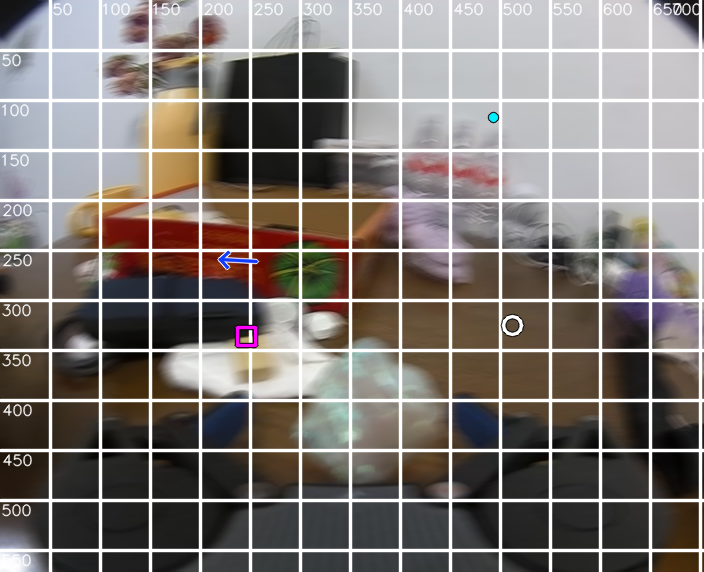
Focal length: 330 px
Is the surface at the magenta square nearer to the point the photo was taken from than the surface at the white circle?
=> yep
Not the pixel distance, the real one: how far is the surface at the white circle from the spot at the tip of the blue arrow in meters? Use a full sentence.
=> As the crow flies, the surface at the white circle to the spot at the tip of the blue arrow is 0.29m.
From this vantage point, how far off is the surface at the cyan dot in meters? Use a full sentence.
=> In this image, the depth of the surface at the cyan dot is roughly 0.51m.
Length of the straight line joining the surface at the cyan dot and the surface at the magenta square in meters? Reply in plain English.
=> Straight-line distance, the surface at the cyan dot to the surface at the magenta square: 0.61m.
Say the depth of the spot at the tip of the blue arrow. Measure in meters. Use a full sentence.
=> Seen from the camera, the spot at the tip of the blue arrow lies at a depth of 0.28m.
